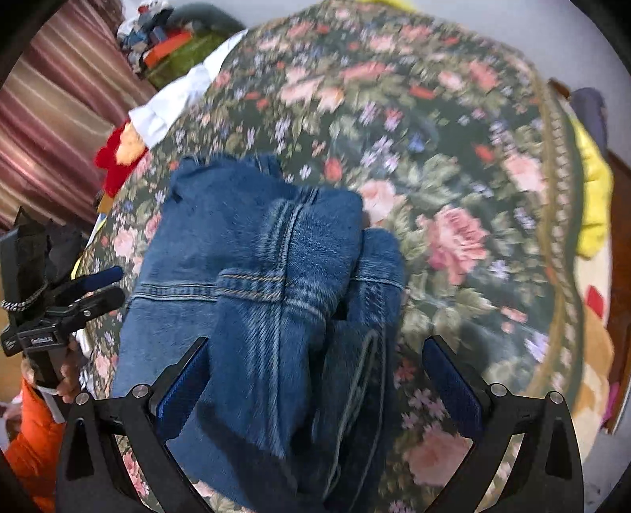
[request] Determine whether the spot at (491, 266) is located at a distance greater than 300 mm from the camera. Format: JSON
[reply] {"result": false}
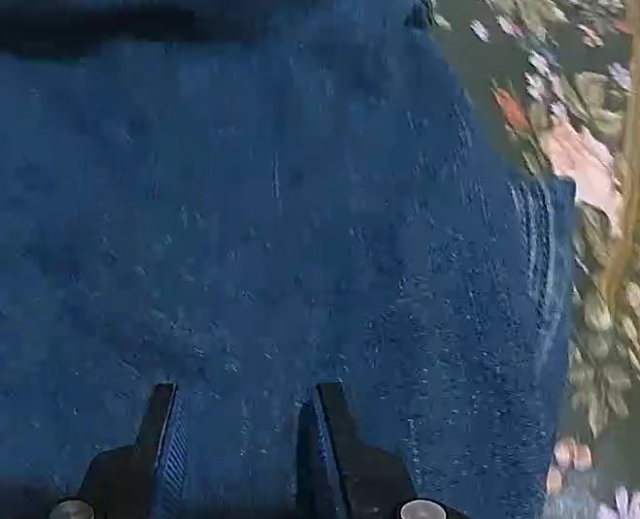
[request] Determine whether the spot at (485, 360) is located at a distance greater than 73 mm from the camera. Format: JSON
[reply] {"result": true}
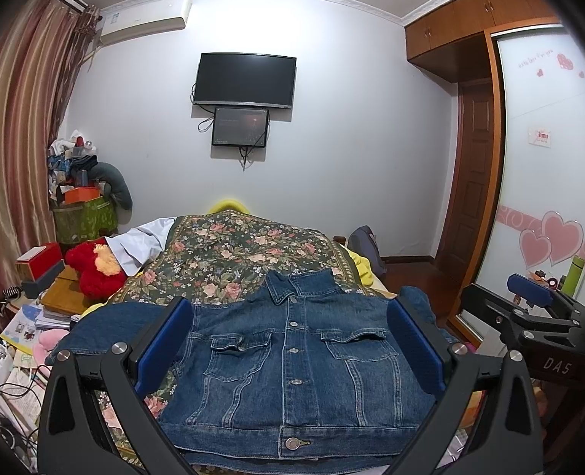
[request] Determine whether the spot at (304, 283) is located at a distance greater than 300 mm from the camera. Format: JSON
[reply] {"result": true}
